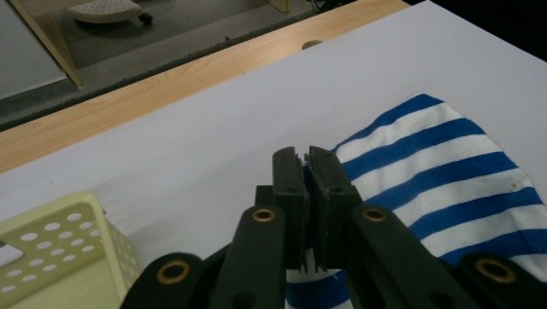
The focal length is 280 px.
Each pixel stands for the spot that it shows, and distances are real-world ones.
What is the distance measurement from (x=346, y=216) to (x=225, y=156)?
0.842ft

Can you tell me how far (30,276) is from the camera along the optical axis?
0.738ft

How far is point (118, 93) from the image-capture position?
410 millimetres

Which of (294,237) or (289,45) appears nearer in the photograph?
(294,237)

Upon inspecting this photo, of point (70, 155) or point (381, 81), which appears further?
point (381, 81)

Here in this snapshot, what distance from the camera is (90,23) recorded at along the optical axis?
1.55 metres

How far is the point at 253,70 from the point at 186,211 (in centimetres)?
22.7

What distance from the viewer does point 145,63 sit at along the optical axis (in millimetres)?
1360

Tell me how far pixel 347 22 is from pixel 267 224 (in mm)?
537

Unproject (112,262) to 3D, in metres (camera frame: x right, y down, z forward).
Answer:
(-0.103, 0.069, 0.178)

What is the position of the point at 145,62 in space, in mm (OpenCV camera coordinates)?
(-630, -453, 1364)

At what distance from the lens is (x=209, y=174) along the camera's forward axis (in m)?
0.31

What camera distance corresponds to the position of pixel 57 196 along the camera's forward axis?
0.962 feet

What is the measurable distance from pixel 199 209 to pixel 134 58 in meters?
1.36

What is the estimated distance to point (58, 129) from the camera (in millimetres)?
371

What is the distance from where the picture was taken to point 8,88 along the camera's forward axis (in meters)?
1.12

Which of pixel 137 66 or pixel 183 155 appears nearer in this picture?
pixel 183 155

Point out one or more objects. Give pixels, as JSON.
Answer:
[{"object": "striped cloth", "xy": [445, 174]}]
